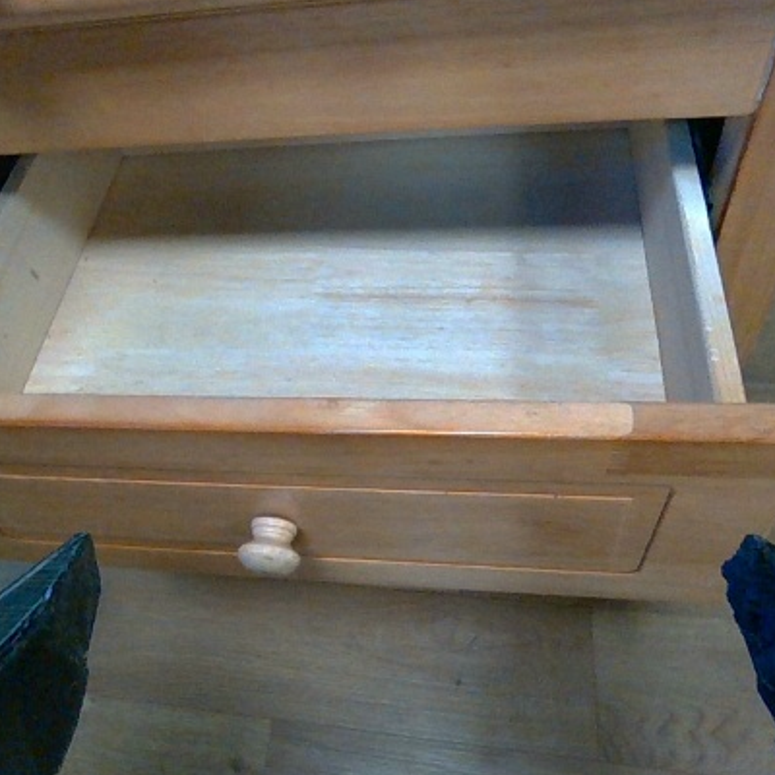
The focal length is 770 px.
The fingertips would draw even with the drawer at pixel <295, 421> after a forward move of 0.13m.
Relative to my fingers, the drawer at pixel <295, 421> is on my left.
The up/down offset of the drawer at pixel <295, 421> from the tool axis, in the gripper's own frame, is 0.06m down.
